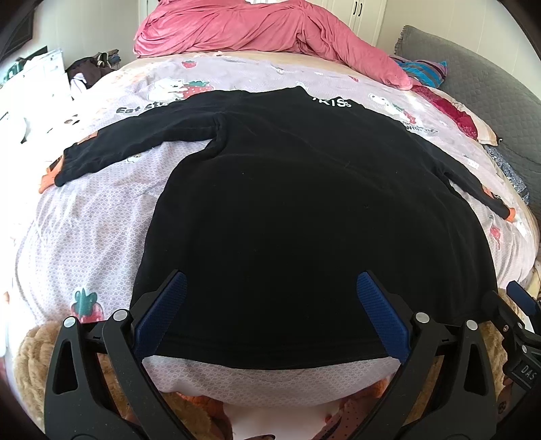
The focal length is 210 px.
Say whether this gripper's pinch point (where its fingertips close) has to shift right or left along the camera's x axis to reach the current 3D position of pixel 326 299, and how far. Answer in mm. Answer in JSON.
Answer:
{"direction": "right", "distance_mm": 42}

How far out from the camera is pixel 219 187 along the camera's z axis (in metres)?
0.18

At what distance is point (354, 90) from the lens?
0.50 m

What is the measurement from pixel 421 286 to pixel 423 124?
59.0cm

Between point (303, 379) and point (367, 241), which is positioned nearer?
point (303, 379)

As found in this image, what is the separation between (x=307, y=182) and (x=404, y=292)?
0.472ft

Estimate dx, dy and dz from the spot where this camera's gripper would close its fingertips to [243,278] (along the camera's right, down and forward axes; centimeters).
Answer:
(-1.9, 1.0, 1.4)

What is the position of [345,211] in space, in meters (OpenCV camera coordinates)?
(0.071, -0.004, 0.189)

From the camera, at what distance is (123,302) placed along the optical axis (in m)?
0.12

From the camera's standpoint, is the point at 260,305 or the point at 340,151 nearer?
the point at 260,305

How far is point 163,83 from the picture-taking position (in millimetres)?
388

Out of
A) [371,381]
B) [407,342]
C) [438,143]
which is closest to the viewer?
[407,342]

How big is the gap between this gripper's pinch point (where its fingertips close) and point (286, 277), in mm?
25

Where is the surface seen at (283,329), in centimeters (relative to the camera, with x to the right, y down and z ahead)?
(0.9, 8.0, 13.1)

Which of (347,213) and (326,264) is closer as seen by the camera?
(326,264)

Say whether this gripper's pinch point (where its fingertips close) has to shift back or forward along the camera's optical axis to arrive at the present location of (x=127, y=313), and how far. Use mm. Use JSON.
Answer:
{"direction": "back", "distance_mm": 66}

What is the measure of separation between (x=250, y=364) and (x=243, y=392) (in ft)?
0.10

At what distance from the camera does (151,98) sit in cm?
33.6

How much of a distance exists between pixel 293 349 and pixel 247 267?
0.07 meters

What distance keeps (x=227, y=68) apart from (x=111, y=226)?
55.2 cm

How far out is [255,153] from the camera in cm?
23.1

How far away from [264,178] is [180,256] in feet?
0.35

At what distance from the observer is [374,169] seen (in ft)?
0.82

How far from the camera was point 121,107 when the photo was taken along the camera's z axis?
303 millimetres

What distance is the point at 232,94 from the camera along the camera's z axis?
0.34 metres

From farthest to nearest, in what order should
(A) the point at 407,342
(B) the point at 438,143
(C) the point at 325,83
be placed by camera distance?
(C) the point at 325,83, (B) the point at 438,143, (A) the point at 407,342

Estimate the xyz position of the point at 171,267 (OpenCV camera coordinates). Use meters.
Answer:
(-0.072, 0.037, 0.136)
